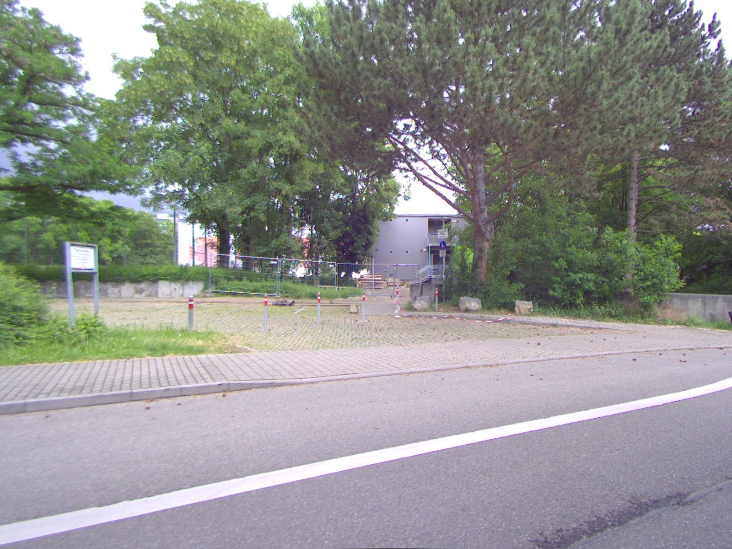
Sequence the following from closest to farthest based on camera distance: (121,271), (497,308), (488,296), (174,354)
(174,354)
(497,308)
(488,296)
(121,271)

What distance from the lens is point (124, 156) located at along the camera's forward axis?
23715 millimetres

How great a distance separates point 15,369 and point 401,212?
1753 inches

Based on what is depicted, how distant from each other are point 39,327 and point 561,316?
14.0 m

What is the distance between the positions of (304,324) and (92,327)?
5.11 m

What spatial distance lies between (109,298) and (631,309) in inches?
839

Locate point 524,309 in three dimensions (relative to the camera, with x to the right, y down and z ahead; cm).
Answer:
(589, 124, 1638)

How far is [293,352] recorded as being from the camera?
8.42 m

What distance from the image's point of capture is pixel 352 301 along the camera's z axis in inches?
806

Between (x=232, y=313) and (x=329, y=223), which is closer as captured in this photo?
(x=232, y=313)

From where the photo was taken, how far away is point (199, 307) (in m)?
16.9

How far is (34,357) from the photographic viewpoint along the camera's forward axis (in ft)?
24.5

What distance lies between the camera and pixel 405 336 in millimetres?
11059

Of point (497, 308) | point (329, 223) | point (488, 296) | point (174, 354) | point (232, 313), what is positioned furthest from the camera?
point (329, 223)

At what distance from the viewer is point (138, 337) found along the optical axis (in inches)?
359

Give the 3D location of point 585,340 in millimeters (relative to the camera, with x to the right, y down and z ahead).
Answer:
(5353, 1546, 10629)

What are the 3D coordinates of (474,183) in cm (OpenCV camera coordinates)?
(449, -359, 1829)

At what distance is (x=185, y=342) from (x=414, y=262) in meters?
41.5

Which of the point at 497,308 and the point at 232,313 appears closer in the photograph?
the point at 232,313

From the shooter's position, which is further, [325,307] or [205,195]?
[205,195]

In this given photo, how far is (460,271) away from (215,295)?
1224 centimetres

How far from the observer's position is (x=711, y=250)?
1488 inches

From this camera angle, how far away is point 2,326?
8046 millimetres
